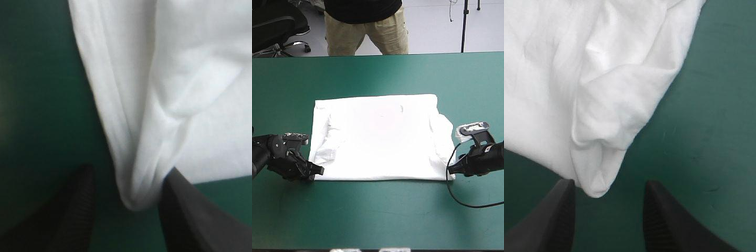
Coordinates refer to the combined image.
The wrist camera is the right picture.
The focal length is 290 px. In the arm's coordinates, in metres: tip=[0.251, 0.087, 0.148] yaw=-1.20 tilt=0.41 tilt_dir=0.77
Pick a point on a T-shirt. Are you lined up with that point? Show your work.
T-shirt: at (507, 74)
Going straight down, the gripper lands at: (624, 175)
Gap right in the image ≈ -0.082 m
Gap up in the image ≈ 0.066 m
Image right, in the arm's axes = (cos(yaw), sin(yaw)) = (cos(-1.20), sin(-1.20)) = (0.362, -0.932)
Image up, in the arm's axes = (-sin(yaw), cos(yaw)) = (0.932, 0.362)
Move = gap right × image right + gap up × image up = -0.082 × (0.362, -0.932) + 0.066 × (0.932, 0.362) = (0.032, 0.100) m
Target = tip + move = (0.251, 0.087) + (0.032, 0.100) = (0.283, 0.187) m
Length of the move = √(0.032² + 0.100²) = 0.105 m
Lined up (within 0.02 m)? 0.105 ≥ 0.02, so no
